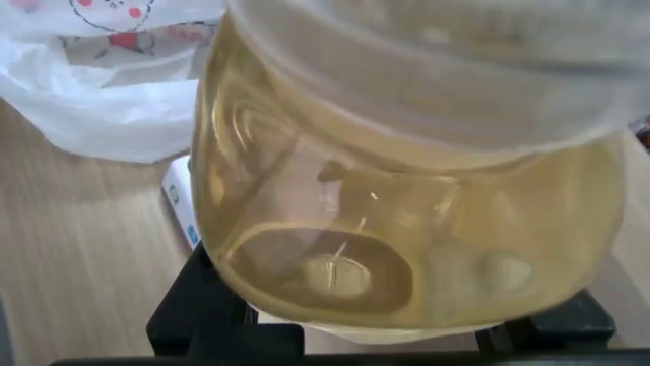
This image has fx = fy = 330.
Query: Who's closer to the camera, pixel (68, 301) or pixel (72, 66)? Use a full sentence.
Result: Looking at pixel (68, 301) and pixel (72, 66), what sits nearer the lens is pixel (68, 301).
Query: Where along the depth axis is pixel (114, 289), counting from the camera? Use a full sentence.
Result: Pixel (114, 289) is at a depth of 30.4cm.
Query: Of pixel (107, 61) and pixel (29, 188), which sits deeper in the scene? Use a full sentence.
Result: Between pixel (29, 188) and pixel (107, 61), the one that lies farther from the camera is pixel (107, 61).
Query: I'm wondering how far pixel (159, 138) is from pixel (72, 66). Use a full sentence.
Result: In the real scene, pixel (72, 66) and pixel (159, 138) are separated by 11.9cm, point to point.
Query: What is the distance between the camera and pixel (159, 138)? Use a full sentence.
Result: Pixel (159, 138) appears at a camera distance of 32.6cm.
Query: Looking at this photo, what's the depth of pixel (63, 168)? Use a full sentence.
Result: Pixel (63, 168) appears at a camera distance of 32.7cm.
